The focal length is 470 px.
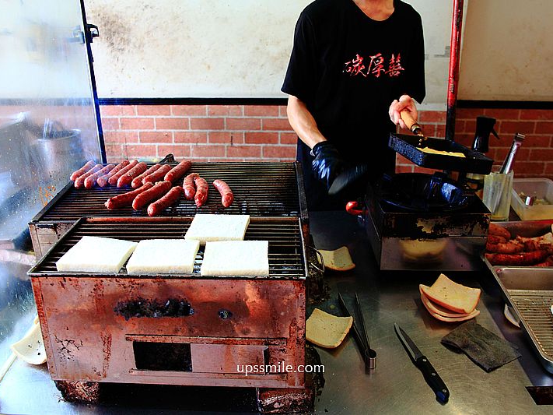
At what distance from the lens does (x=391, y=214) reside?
1966 mm

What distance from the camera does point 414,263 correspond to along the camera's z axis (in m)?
2.04

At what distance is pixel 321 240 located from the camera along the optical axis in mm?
2379

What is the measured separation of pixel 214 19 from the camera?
3968mm

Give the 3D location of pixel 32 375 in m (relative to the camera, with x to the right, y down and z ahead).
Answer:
(-0.82, 0.57, 1.58)

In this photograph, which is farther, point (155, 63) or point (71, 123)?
point (155, 63)

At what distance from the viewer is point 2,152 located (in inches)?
73.1

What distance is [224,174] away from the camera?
8.07 feet

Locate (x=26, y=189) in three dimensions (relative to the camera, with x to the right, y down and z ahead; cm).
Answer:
(-110, -8, 207)

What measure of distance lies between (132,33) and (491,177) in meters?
3.11

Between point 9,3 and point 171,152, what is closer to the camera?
point 9,3

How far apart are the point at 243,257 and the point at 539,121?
12.4 feet

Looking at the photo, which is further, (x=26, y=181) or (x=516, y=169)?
(x=516, y=169)

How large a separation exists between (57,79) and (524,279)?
8.09 ft

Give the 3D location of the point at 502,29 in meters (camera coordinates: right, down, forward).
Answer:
(1.91, -1.51, 3.93)

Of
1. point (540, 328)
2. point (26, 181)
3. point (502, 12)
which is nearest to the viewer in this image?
point (540, 328)

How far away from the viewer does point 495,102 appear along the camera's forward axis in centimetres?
410

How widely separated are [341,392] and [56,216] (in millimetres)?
1314

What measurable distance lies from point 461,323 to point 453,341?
0.48 ft

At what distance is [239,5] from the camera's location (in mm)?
3931

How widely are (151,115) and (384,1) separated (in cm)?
234

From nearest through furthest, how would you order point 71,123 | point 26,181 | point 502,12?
point 26,181 < point 71,123 < point 502,12

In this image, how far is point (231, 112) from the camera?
4.20 m
